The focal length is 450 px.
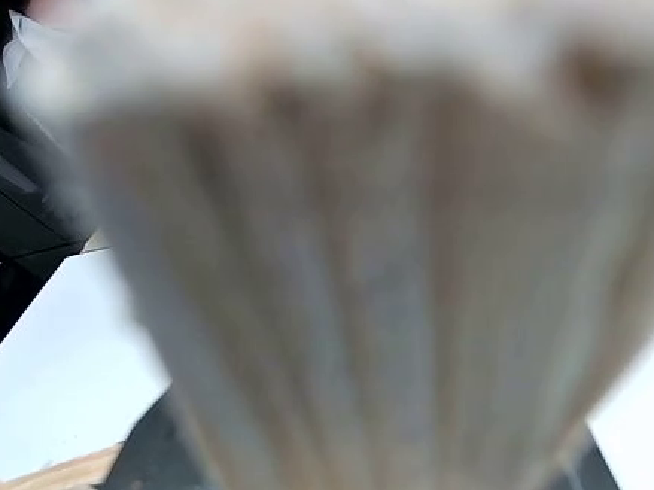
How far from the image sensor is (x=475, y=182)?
0.143 ft

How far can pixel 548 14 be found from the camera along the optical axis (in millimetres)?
40

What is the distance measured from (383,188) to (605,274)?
0.085ft

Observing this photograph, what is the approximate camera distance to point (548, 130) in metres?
0.04

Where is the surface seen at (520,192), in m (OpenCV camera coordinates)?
(0.019, -0.005, 0.044)

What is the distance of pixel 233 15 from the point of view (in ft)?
0.14

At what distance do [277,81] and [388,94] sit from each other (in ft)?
0.03

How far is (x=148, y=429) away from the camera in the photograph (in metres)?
0.07

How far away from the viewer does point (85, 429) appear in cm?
37.2

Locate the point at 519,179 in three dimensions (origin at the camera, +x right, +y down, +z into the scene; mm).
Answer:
(19, -6, 43)

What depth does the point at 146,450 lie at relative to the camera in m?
0.06

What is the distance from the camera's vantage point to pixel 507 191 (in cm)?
4.4

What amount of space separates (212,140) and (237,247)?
1.1cm

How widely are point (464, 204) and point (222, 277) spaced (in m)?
0.03

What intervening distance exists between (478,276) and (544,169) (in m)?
0.01

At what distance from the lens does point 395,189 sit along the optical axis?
4.4 cm

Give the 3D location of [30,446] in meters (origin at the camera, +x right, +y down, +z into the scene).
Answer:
(-0.247, 0.169, 0.394)
